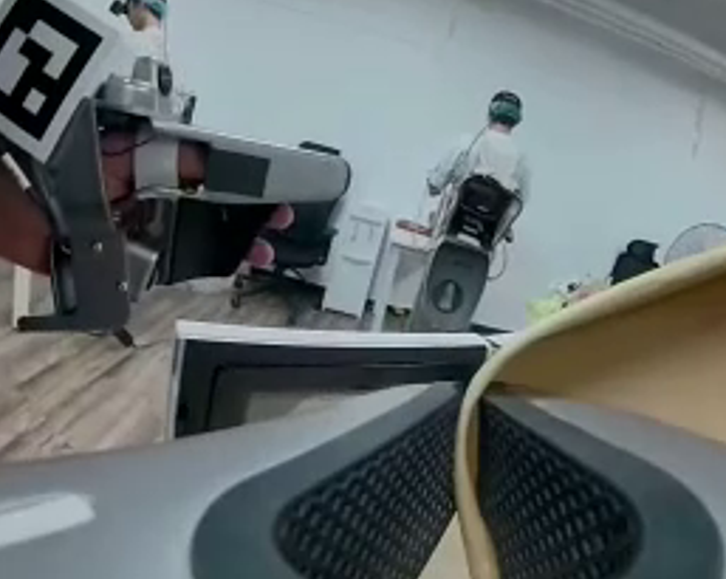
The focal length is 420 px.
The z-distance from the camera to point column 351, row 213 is 3.22 metres.
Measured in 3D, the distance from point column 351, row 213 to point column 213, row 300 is 1.16 metres.
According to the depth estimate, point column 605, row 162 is 3.07 metres from the camera.
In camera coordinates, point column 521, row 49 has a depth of 2.92 metres.
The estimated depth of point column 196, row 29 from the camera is 3.20 metres.
